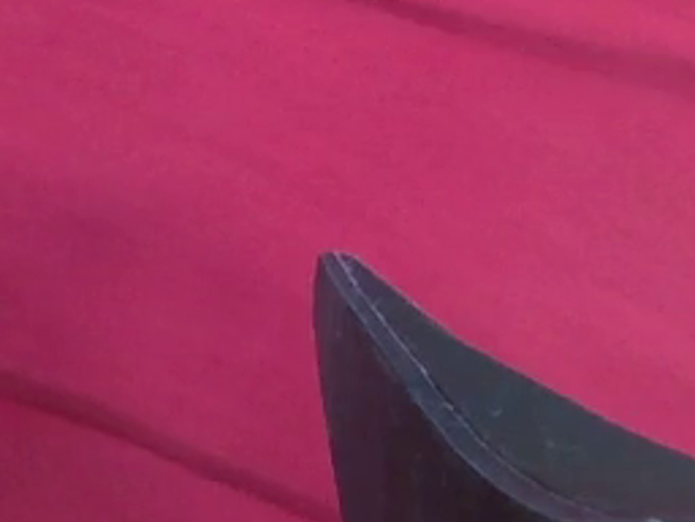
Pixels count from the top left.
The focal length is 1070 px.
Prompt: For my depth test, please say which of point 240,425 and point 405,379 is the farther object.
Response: Point 240,425

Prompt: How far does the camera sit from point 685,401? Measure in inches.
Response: 10.1 in

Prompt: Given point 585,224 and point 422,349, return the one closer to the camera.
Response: Point 422,349

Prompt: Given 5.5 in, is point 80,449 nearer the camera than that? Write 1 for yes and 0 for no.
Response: 0

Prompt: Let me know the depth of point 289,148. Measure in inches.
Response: 9.0 in

